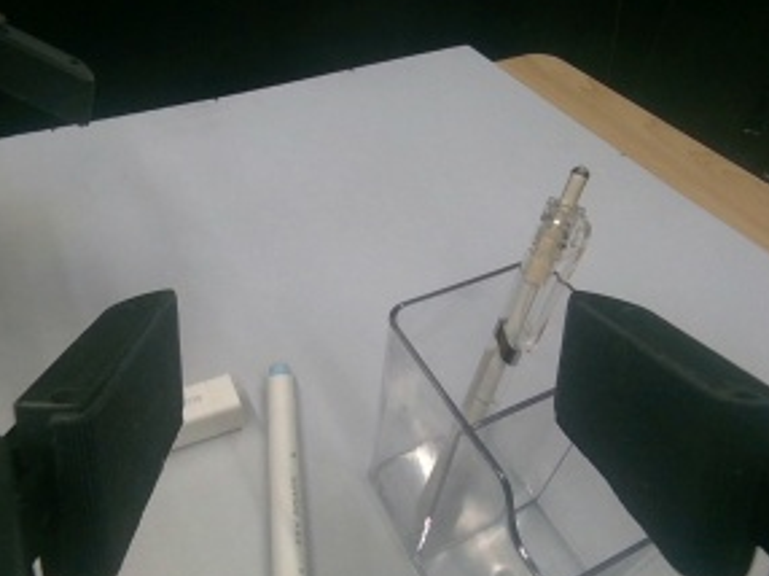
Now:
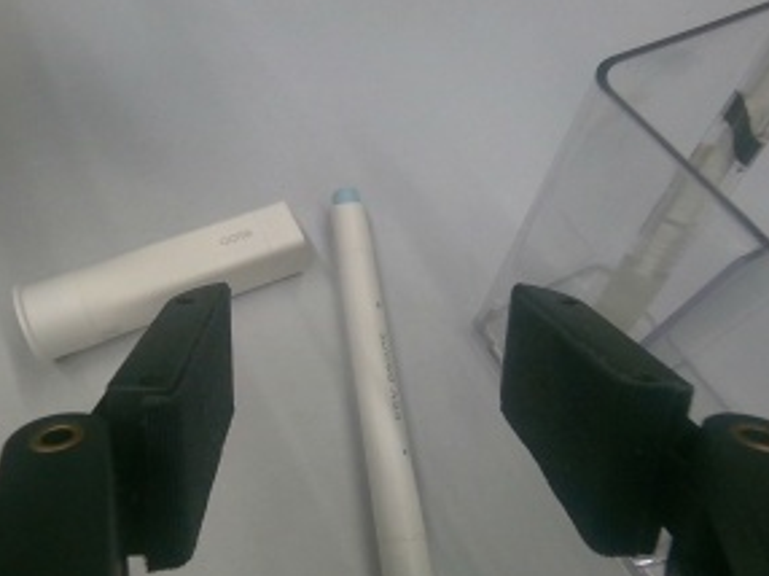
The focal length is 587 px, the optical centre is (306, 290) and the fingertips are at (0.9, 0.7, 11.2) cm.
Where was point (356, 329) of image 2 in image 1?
[275, 472]
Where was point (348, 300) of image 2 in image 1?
[272, 449]
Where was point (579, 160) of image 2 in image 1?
[393, 366]
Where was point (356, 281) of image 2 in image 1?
[278, 435]
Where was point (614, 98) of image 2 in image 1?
[396, 332]
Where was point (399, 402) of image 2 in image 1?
[302, 531]
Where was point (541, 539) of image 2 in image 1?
out of view
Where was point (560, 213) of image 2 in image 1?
[398, 405]
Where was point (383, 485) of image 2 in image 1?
out of view
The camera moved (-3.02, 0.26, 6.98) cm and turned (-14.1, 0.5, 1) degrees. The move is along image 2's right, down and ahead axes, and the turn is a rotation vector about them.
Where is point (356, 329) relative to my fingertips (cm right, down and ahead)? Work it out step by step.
Match in image 1: (275, 472)
Lens distortion: small
Corrected for the turn = (275, 472) rotated by (14.1, -0.5, -1) degrees = (273, 323)
Parallax in x = 273 − 356 = -83 px
Pixels from centre = 273 − 306 = -33 px
Depth = (focal length × move right − pixels from centre × move ahead) ÷ parallax = (587 × (-3.02) − (-33) × 6.98) ÷ (-83) = (-1772.74 − (-230.34)) ÷ (-83) = -1542.4 ÷ (-83) = 18.6 cm
Right of the camera = (x − centre x) × depth ÷ focal length = (356 − 306) × 18.6 ÷ 587 = 1.6 cm
Down from the camera = (y − centre y) × depth ÷ focal length = (329 − 290) × 18.6 ÷ 587 = 1.2 cm
From the fingertips = (right, down, depth) − fingertips = (1.6, 1.2, 18.6) − (0.9, 0.7, 11.2) = (0.7, 0.5, 7.4) cm
Between the fingers? no
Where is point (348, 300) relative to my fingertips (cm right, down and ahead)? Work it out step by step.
Match in image 1: (272, 449)
Lens distortion: small
Corrected for the turn = (272, 449) rotated by (14.1, -0.5, -1) degrees = (270, 301)
Parallax in x = 270 − 348 = -78 px
Pixels from centre = 270 − 306 = -36 px
Depth = (focal length × move right − pixels from centre × move ahead) ÷ parallax = (587 × (-3.02) − (-36) × 6.98) ÷ (-78) = (-1772.74 − (-251.28)) ÷ (-78) = -1521.46 ÷ (-78) = 19.5 cm
Right of the camera = (x − centre x) × depth ÷ focal length = (348 − 306) × 19.5 ÷ 587 = 1.4 cm
Down from the camera = (y − centre y) × depth ÷ focal length = (300 − 290) × 19.5 ÷ 587 = 0.3 cm
From the fingertips = (right, down, depth) − fingertips = (1.4, 0.3, 19.5) − (0.9, 0.7, 11.2) = (0.5, -0.4, 8.3) cm
Between the fingers? no
